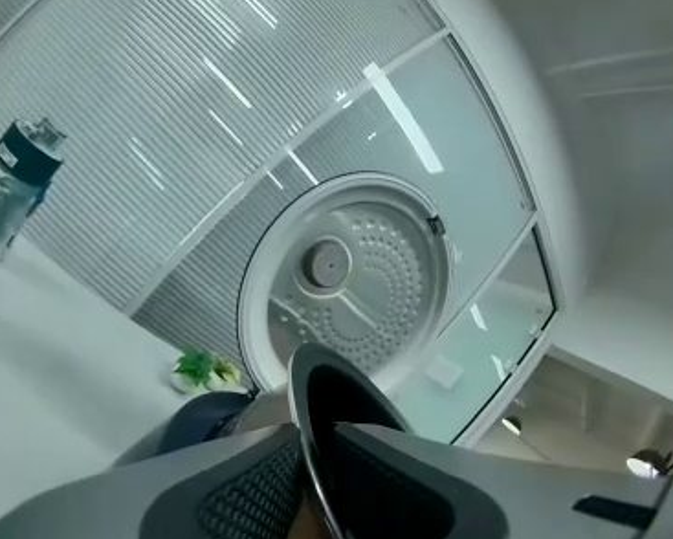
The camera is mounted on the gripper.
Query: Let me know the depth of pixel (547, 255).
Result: approximately 1622 mm
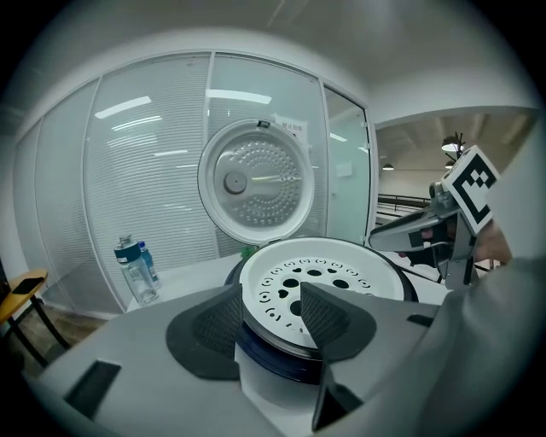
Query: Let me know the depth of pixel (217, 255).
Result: approximately 940 mm
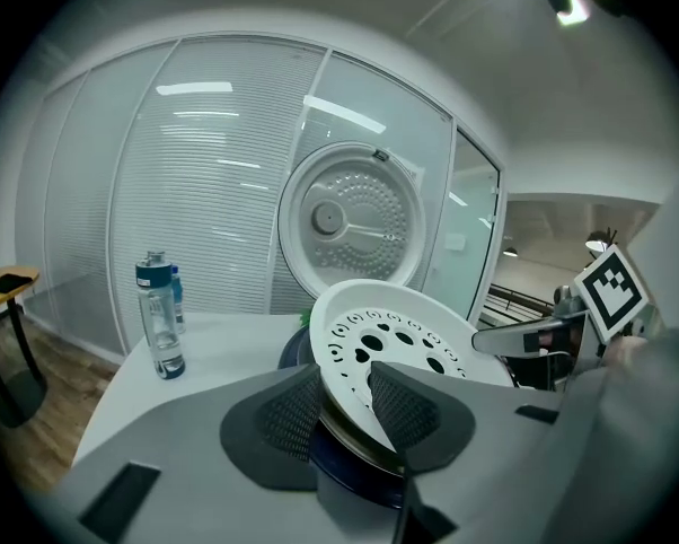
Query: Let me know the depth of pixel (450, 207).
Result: approximately 1305 mm
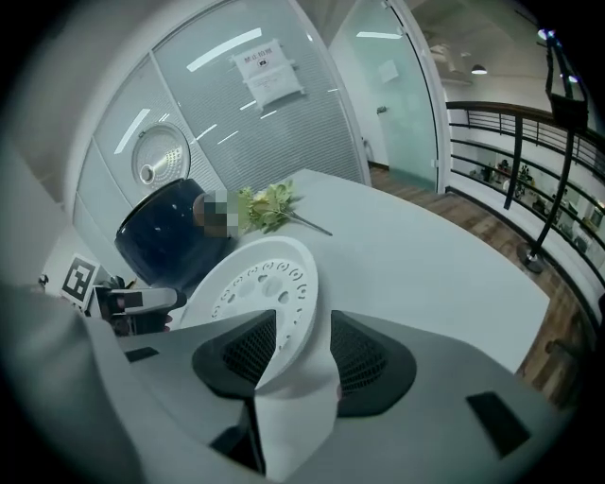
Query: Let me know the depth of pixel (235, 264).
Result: approximately 250 mm
